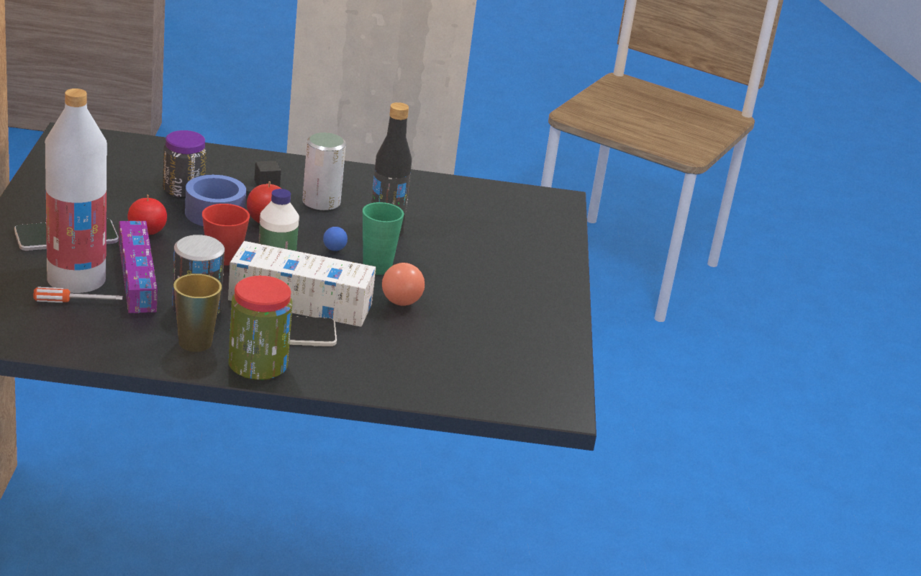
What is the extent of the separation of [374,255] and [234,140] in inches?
91.26

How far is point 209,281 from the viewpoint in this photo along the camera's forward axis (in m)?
2.295

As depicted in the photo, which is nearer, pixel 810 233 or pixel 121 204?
pixel 121 204

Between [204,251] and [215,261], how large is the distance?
2.2cm

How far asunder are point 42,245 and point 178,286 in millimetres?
335

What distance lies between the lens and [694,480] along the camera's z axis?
3.540m

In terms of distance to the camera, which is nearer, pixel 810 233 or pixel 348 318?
pixel 348 318

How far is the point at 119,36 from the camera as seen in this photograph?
448.2cm

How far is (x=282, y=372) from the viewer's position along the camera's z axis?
226.4 centimetres

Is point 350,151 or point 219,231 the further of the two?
point 350,151

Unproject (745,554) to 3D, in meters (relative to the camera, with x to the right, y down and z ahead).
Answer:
(0.604, 0.563, 3.336)

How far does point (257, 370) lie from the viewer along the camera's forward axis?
223.6 cm

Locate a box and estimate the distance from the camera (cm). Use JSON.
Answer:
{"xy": [137, 267], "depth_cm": 239.9}

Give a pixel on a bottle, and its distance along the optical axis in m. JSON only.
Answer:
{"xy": [279, 222], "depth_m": 2.465}

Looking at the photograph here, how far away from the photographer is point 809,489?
3564mm

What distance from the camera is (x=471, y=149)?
489.7 cm

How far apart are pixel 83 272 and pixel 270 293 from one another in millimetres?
348

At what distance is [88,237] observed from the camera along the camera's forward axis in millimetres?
2353

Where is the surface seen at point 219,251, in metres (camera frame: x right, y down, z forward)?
(-0.356, -0.054, 2.334)
